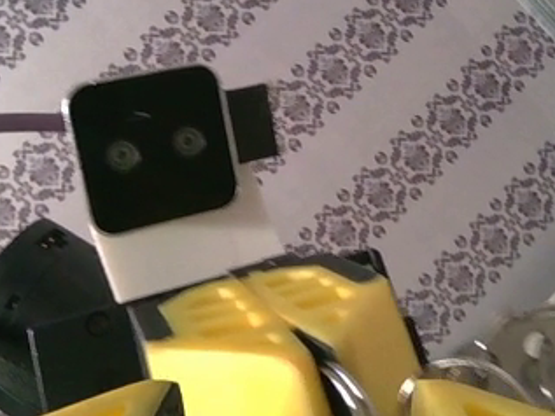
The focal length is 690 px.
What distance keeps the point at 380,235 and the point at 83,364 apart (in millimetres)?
615

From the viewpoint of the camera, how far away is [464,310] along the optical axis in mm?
785

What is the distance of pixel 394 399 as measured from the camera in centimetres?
12.1

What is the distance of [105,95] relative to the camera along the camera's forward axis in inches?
7.30

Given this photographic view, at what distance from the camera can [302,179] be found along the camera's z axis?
758mm

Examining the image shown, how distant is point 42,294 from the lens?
0.824 feet

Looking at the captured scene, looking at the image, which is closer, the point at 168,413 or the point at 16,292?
the point at 168,413

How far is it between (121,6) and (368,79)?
281mm

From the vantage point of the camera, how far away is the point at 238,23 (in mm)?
744

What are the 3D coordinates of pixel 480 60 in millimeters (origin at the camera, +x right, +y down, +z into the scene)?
(235, -171, 782)

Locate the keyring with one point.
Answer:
[349,399]

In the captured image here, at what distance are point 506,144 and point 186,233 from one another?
26.25 inches

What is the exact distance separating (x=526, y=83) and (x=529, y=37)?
54 millimetres

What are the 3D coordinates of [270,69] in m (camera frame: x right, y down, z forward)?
(-0.008, -0.153, 0.750)

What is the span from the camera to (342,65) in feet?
2.497

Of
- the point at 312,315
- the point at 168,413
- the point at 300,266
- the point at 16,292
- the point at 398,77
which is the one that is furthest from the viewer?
the point at 398,77

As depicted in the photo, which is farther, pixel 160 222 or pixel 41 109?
pixel 41 109

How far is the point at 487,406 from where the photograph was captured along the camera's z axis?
0.082 meters
